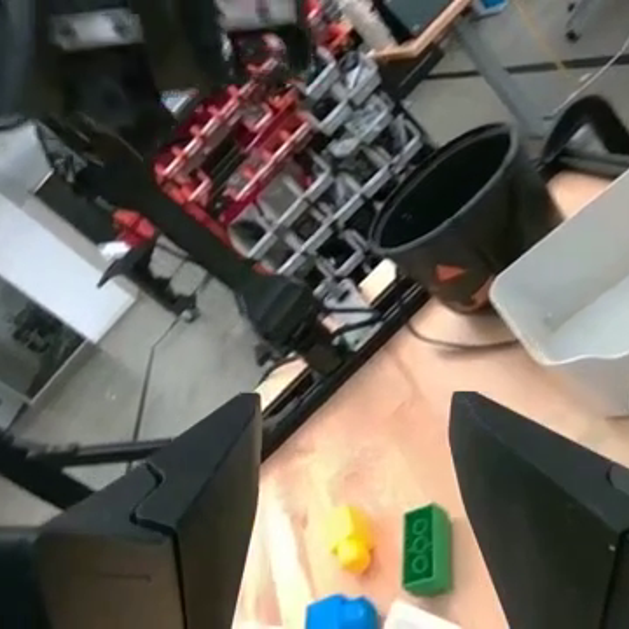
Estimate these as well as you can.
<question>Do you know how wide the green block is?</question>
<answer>35 millimeters</answer>
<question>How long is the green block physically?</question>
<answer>69 millimeters</answer>
